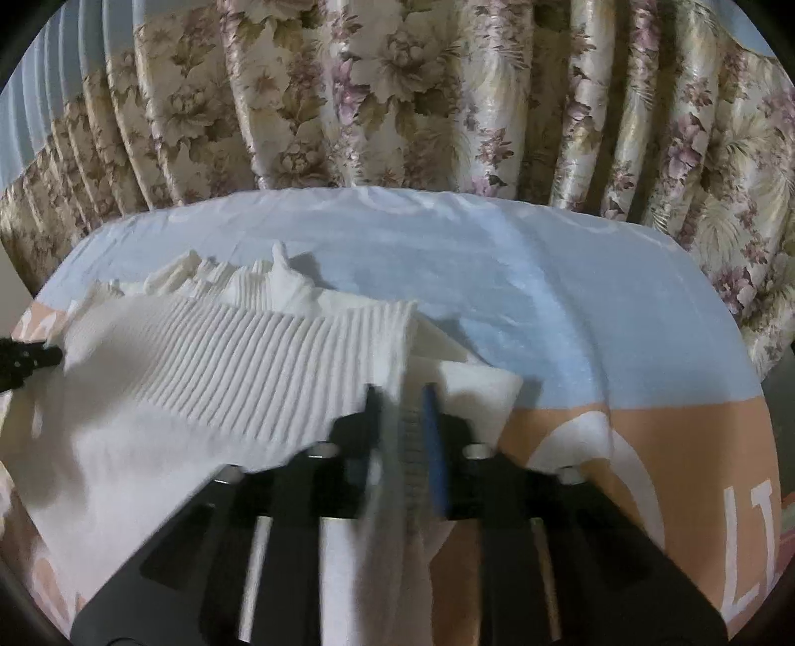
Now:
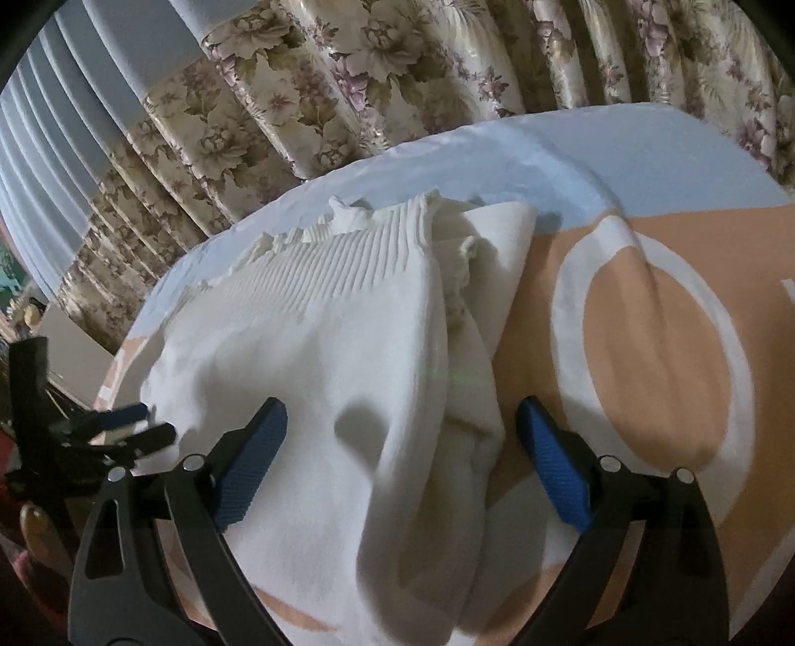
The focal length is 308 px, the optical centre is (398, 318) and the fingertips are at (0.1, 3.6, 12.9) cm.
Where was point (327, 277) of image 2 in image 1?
[253, 391]
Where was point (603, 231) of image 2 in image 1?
[583, 428]
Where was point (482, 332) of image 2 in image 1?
[428, 551]
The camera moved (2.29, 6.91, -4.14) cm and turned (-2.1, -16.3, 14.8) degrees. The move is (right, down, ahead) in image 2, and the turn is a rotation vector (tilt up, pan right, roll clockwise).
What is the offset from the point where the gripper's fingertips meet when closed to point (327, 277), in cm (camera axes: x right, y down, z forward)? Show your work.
Same point in image 1: (253, 391)
Lens distortion: too large to triangulate
Estimated depth ~ 19.1 cm
Right of the camera = (x - centre x) * depth / focal length = (327 - 398) * 19.1 / 308 = -4.4 cm
Down from the camera = (y - centre y) * depth / focal length = (277 - 318) * 19.1 / 308 = -2.5 cm
Offset = (right, down, depth) - fingertips = (-4.4, -2.5, 19.1) - (0.1, 3.6, 12.9) = (-4.5, -6.1, 6.2) cm
Between the fingers? no
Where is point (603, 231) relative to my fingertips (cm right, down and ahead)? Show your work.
Same point in image 1: (583, 428)
Lens distortion: large, but it has little effect on this depth
Without the rotation = (583, 428) rotated by (2.1, 16.3, -14.8) degrees = (757, 367)
Disparity in x = 757 - 603 = 154 px
Pixels from centre = 757 - 398 = 359 px
Depth = (focal length * move right - pixels from centre * move ahead) / disparity = (308 * 2.29 - 359 * (-4.14)) / 154 = (705.32 - (-1486.26)) / 154 = 2191.58 / 154 = 14.2 cm
Right of the camera ~ 11.8 cm
Down from the camera ~ -5.0 cm
Offset = (right, down, depth) - fingertips = (11.8, -5.0, 14.2) - (0.1, 3.6, 12.9) = (11.7, -8.6, 1.3) cm
Between the fingers? no
